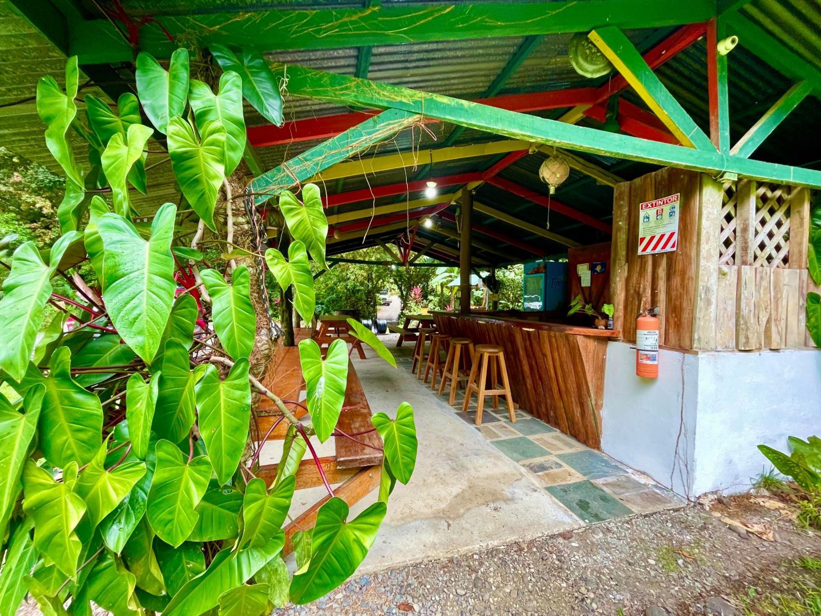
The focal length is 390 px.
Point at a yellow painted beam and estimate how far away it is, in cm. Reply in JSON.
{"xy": [418, 158], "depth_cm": 491.3}
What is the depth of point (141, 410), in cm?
148.1
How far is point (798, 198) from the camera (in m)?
3.53
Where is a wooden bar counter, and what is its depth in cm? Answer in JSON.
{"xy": [545, 366], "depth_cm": 463.8}
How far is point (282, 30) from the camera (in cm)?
226.0
